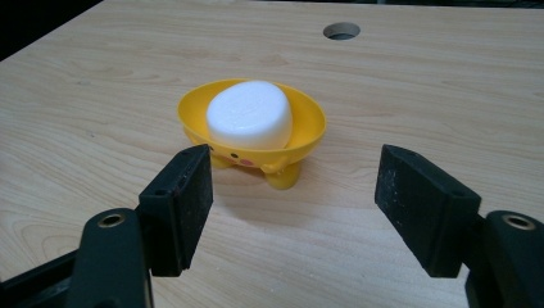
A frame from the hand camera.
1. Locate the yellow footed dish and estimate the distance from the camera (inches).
(x=302, y=132), 8.5 inches
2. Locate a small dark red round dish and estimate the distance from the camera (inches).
small dark red round dish not found
